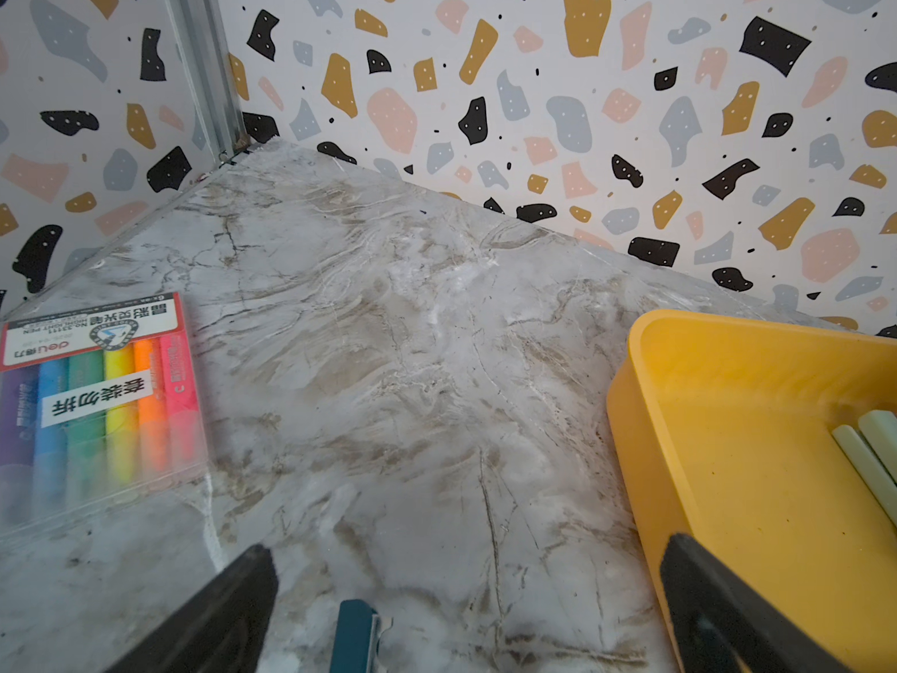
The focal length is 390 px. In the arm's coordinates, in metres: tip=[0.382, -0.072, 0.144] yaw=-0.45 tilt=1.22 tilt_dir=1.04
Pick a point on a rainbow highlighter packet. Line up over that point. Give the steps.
Rainbow highlighter packet: at (97, 389)
Where the gripper would land: (408, 642)
Error right in the image ~ -0.189 m
Error up in the image ~ 0.105 m
Image right, in the arm's axes = (cos(yaw), sin(yaw)) = (cos(-0.45), sin(-0.45)) = (0.900, -0.435)
Image up, in the arm's axes = (-sin(yaw), cos(yaw)) = (0.435, 0.900)
Move = error right * image right + error up * image up = -0.189 * (0.900, -0.435) + 0.105 * (0.435, 0.900) = (-0.124, 0.177) m
New position = tip + move = (0.382, -0.072) + (-0.124, 0.177) = (0.258, 0.105) m
Distance to move = sqrt((-0.124)**2 + 0.177**2) = 0.216 m
Lined up already (within 0.02 m)? 0.216 >= 0.02, so no
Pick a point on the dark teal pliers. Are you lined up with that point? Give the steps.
Dark teal pliers: at (355, 633)
Where the gripper would land: (408, 642)
Error right in the image ~ -0.025 m
Error up in the image ~ 0.000 m
Image right, in the arm's axes = (cos(yaw), sin(yaw)) = (cos(-0.45), sin(-0.45)) = (0.900, -0.435)
Image up, in the arm's axes = (-sin(yaw), cos(yaw)) = (0.435, 0.900)
Move = error right * image right + error up * image up = -0.025 * (0.900, -0.435) + 0.000 * (0.435, 0.900) = (-0.023, 0.011) m
New position = tip + move = (0.382, -0.072) + (-0.023, 0.011) = (0.359, -0.061) m
Distance to move = sqrt((-0.023)**2 + 0.011**2) = 0.025 m
Lined up (within 0.02 m)? 0.025 >= 0.02, so no
